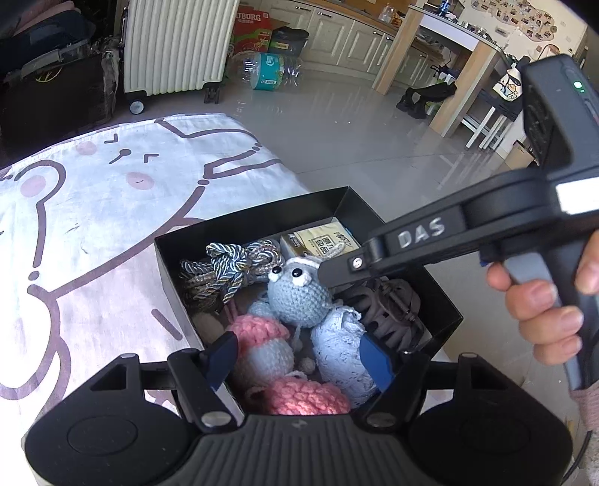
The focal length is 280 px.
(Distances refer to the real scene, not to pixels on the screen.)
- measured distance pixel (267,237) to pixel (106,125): 0.77m
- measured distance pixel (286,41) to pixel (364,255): 1.37m
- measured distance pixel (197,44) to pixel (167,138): 0.58m
